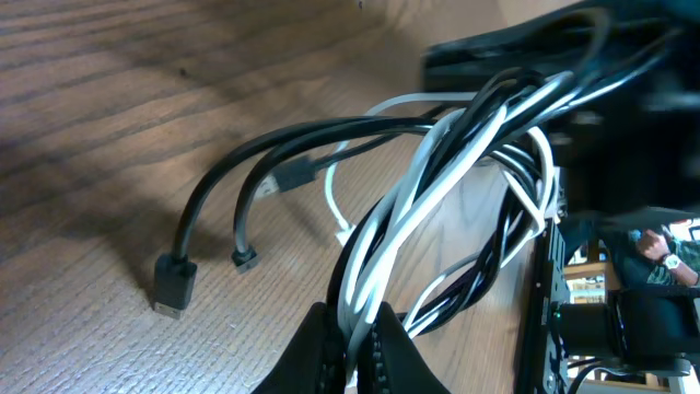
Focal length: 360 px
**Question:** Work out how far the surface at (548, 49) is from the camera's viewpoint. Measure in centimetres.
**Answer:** Roughly 12.7 centimetres from the viewpoint.

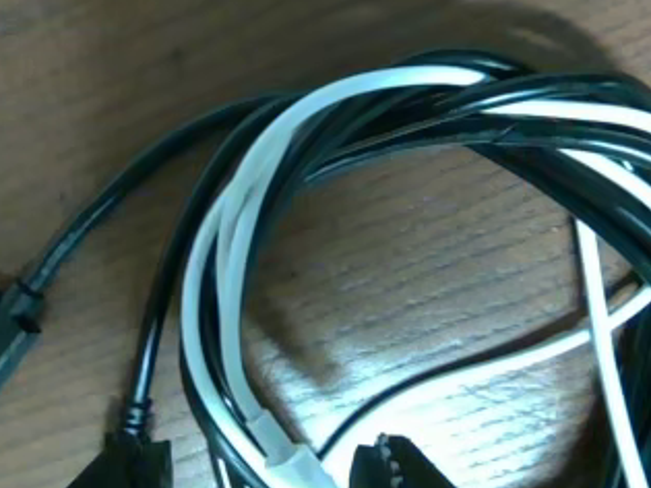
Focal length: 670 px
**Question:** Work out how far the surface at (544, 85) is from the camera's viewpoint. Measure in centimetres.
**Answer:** Roughly 12.0 centimetres from the viewpoint.

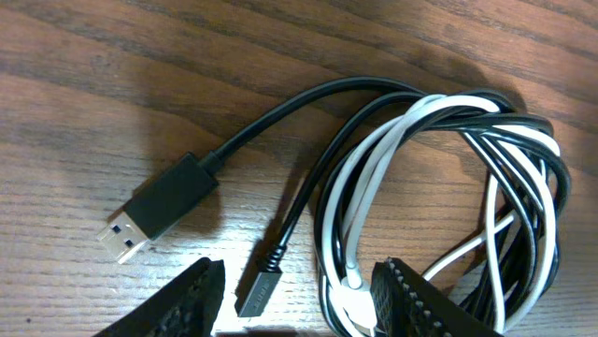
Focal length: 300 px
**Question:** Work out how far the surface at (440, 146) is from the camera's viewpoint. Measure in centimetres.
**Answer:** Roughly 12.5 centimetres from the viewpoint.

